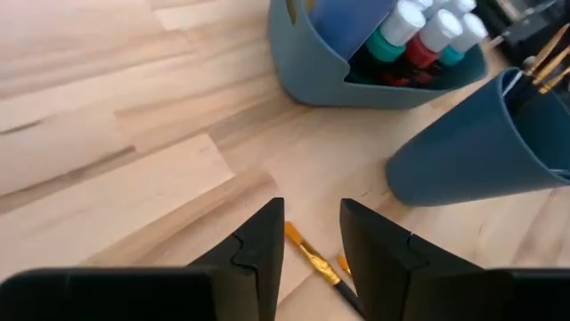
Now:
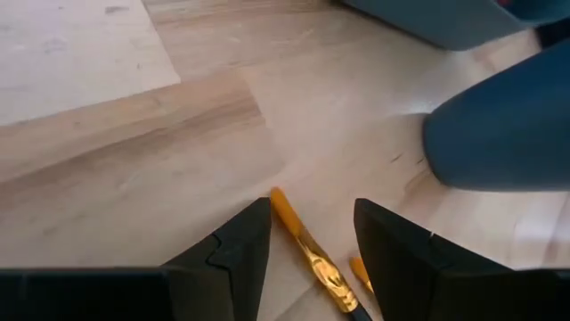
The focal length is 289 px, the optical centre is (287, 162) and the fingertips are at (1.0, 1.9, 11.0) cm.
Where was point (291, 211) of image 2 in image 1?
[296, 232]
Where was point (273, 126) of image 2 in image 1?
[283, 187]
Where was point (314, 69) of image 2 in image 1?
[306, 149]
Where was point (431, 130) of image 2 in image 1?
[393, 168]
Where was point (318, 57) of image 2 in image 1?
[307, 142]
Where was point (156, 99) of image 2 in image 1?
[224, 187]
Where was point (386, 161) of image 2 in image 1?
[359, 196]
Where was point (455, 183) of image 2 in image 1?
[414, 202]
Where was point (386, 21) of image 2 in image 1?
[351, 106]
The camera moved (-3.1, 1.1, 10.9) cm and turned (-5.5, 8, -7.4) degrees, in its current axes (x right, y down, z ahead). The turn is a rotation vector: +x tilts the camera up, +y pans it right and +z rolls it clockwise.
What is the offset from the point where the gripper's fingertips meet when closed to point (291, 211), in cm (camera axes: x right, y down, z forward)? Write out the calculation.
In image 1: (296, 232)
Lens distortion: small
With the camera's turn undone = (296, 232) rotated by (5.5, -8, 7.4) degrees = (249, 202)
Parallax in x = 249 - 291 = -42 px
Pixels from centre = 249 - 287 = -38 px
Depth = (focal length * move right - pixels from centre * move ahead) / parallax = (289 * (-3.1) - (-38) * 10.9) / (-42) = (-895.9 - (-414.2)) / (-42) = -481.7 / (-42) = 11.5 cm
Right of the camera = (x - centre x) * depth / focal length = (291 - 287) * 11.5 / 289 = 0.2 cm
Down from the camera = (y - centre y) * depth / focal length = (211 - 162) * 11.5 / 289 = 1.9 cm
Offset = (right, down, depth) - fingertips = (0.2, 1.9, 11.5) - (1.0, 1.9, 11.0) = (-0.8, 0.0, 0.5) cm
Between the fingers? maybe
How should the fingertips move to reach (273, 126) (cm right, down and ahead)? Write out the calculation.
In image 1: (283, 187)
Lens distortion: small
With the camera's turn undone = (283, 187) rotated by (5.5, -8, 7.4) degrees = (241, 156)
Parallax in x = 241 - 273 = -32 px
Pixels from centre = 241 - 287 = -46 px
Depth = (focal length * move right - pixels from centre * move ahead) / parallax = (289 * (-3.1) - (-46) * 10.9) / (-32) = (-895.9 - (-501.4)) / (-32) = -394.5 / (-32) = 12.3 cm
Right of the camera = (x - centre x) * depth / focal length = (273 - 287) * 12.3 / 289 = -0.6 cm
Down from the camera = (y - centre y) * depth / focal length = (126 - 162) * 12.3 / 289 = -1.5 cm
Offset = (right, down, depth) - fingertips = (-0.6, -1.5, 12.3) - (1.0, 1.9, 11.0) = (-1.6, -3.4, 1.3) cm
Between the fingers? no
